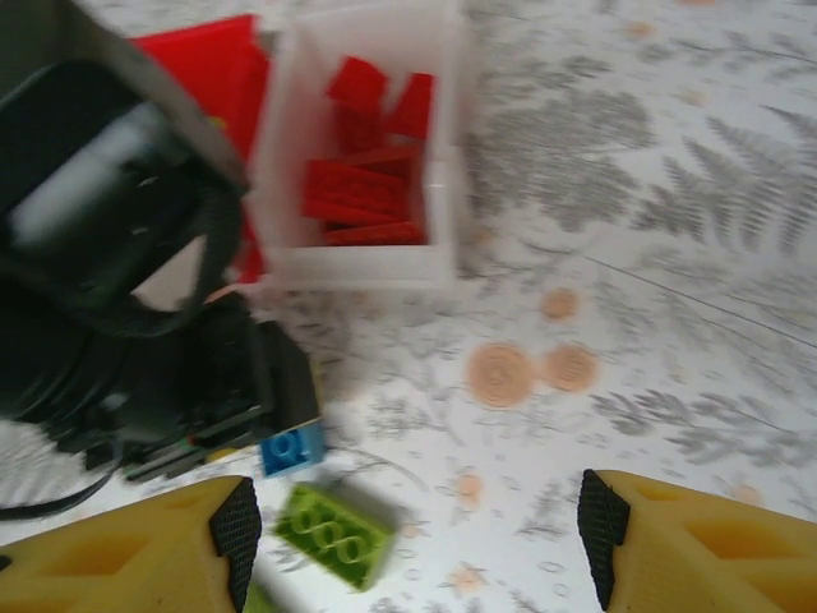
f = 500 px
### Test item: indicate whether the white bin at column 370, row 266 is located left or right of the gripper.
left

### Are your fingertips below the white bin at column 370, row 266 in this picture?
yes

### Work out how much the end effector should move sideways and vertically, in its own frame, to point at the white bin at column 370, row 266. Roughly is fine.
2 cm left and 3 cm down

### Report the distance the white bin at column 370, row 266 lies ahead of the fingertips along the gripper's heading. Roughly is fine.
21 cm

